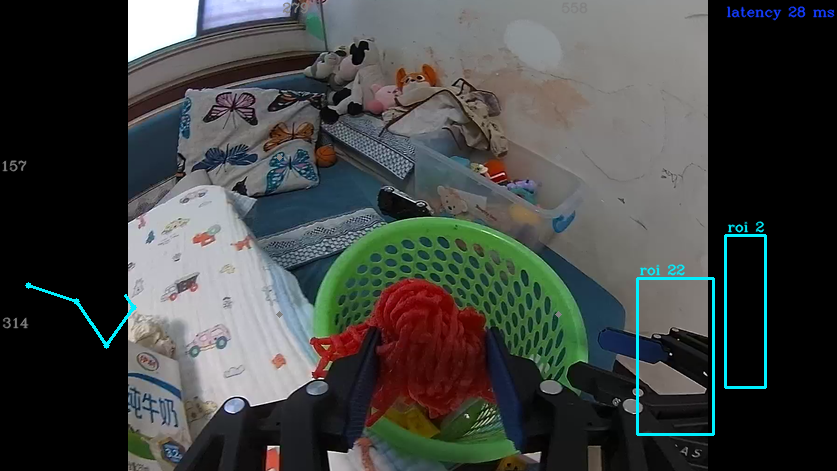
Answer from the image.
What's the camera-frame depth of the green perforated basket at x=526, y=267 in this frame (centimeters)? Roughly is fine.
33 centimetres

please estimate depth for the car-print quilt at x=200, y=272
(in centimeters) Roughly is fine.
26 centimetres

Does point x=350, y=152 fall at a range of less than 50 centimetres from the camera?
No

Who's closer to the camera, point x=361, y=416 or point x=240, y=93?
Point x=361, y=416

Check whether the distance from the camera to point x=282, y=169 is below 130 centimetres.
Yes

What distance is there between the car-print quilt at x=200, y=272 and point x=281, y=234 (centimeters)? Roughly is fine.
53 centimetres

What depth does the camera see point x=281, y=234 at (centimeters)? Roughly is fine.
77 centimetres

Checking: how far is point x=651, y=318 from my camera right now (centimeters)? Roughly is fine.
65 centimetres

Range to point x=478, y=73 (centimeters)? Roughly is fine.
83 centimetres

